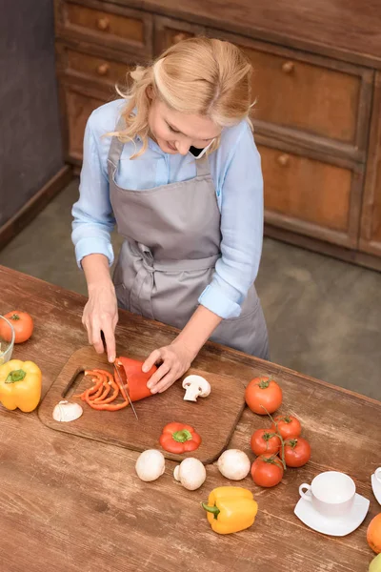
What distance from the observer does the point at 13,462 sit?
6.11 feet

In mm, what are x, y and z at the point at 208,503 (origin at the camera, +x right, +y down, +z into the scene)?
(38, 466, 1780)

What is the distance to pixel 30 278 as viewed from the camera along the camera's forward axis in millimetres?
2363

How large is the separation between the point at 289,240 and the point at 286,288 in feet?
1.02

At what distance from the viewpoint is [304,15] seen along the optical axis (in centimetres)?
343

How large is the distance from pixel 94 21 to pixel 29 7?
0.99ft

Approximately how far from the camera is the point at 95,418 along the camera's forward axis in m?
1.95

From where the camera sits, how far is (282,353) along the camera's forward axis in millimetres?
3592

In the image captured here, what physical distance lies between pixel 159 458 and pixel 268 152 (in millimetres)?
2251

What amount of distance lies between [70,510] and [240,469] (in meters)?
0.38

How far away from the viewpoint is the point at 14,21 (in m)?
3.72

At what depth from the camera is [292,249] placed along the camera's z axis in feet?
13.5

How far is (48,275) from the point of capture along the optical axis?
13.0 ft

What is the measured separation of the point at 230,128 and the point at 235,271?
36cm

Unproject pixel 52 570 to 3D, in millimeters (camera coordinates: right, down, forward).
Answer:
(-273, 564, 1649)

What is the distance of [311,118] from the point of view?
3.57m

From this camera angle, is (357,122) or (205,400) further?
(357,122)

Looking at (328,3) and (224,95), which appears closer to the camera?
(224,95)

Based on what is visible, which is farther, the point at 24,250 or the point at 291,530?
the point at 24,250

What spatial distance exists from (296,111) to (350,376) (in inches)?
45.4

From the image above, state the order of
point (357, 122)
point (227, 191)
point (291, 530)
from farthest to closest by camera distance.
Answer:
1. point (357, 122)
2. point (227, 191)
3. point (291, 530)

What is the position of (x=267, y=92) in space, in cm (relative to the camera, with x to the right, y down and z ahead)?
(33, -83, 358)

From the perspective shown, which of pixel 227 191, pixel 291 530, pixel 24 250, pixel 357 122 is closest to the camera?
pixel 291 530
